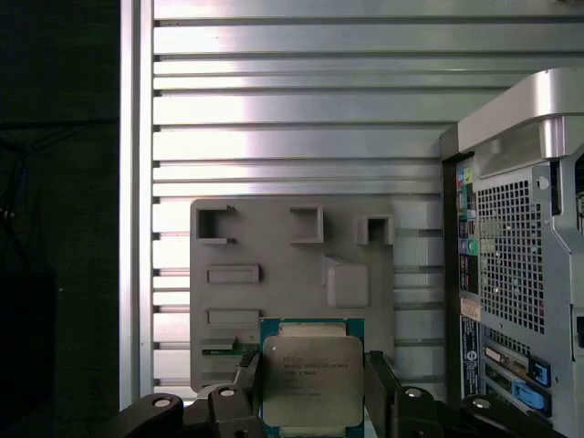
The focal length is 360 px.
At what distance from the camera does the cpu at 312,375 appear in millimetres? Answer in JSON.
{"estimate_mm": 151}
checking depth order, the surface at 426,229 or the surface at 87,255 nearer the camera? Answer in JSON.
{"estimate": "surface at 426,229"}
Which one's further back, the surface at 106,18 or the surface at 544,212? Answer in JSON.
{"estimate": "surface at 106,18"}
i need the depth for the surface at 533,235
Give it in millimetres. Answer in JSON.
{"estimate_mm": 259}
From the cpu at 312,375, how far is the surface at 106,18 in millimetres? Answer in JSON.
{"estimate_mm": 1493}
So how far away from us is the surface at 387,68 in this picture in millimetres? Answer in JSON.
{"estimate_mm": 398}
